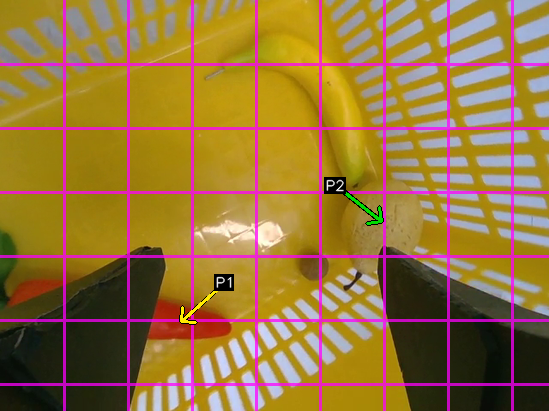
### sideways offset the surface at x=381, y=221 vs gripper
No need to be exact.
0.09 metres right

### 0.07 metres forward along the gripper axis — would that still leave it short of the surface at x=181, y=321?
no

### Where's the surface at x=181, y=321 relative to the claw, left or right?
left

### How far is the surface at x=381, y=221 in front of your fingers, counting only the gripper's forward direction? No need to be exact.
0.11 metres

